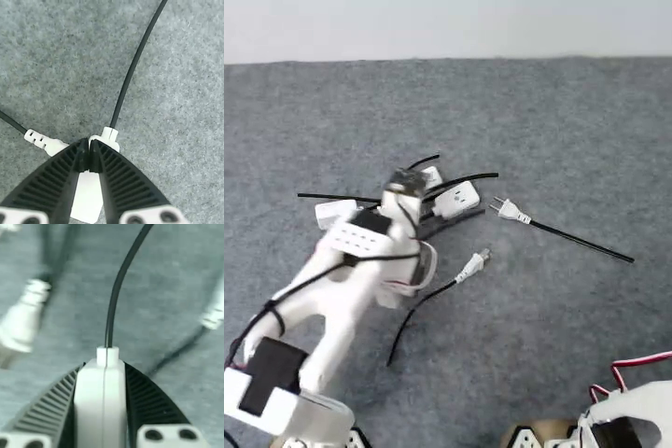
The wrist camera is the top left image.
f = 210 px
[request] Which is closer to where the photo was taken from, the white socket at <87, 200> or pixel <150, 159>?
[reply] white socket at <87, 200>
[request] If I drew a straight line from the ribbed plug at <42, 140> to the white socket at <87, 200>, how long would it be, in centimetres? Just the number.
[reply] 4.8
[request] dist pixel <49, 136> to pixel <139, 117>, in centimetres? Just the number.
[reply] 6.4
[request] Please give distance of pixel <150, 159> from pixel <10, 92>. In centimetres, please. Just the number.
[reply] 10.7
[request] How much distance separates the camera from pixel <10, 92>, in centimetres? Just the number.
[reply] 13.1
